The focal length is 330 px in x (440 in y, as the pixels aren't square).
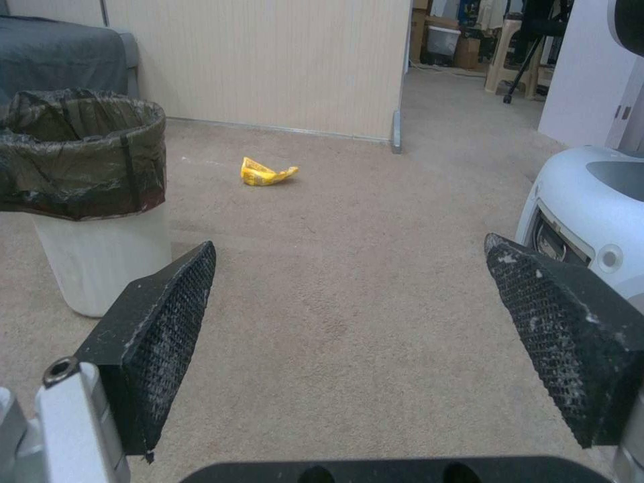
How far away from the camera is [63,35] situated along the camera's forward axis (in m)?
1.102

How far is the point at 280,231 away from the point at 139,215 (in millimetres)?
390

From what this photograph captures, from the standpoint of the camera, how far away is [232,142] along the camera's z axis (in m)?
1.401

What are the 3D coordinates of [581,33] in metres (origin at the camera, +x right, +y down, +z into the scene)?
(1.081, -0.655, 1.345)

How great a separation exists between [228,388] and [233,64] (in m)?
1.228

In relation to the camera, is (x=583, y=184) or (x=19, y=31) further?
(x=19, y=31)

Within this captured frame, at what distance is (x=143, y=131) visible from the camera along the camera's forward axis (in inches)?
20.57

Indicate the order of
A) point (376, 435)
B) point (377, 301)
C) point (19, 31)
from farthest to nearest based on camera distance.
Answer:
1. point (19, 31)
2. point (377, 301)
3. point (376, 435)

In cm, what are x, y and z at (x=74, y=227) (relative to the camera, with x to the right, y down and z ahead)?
(-39.2, -1.9, 51.4)

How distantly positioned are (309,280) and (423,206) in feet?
1.700

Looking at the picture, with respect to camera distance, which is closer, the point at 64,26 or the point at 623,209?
the point at 623,209

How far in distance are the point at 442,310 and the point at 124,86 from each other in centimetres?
141.2

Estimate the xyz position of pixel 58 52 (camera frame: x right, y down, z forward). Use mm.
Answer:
(-843, -457, 1037)

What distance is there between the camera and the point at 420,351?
0.613 meters

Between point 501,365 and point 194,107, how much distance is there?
1494 mm

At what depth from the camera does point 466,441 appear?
0.485m

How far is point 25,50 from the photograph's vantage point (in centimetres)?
93.9

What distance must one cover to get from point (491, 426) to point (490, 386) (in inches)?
2.78

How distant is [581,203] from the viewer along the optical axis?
0.575 meters

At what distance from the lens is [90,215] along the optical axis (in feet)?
1.664

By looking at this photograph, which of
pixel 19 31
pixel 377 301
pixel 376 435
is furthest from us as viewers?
pixel 19 31

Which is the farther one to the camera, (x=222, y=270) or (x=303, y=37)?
(x=303, y=37)

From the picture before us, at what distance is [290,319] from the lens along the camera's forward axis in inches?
25.38
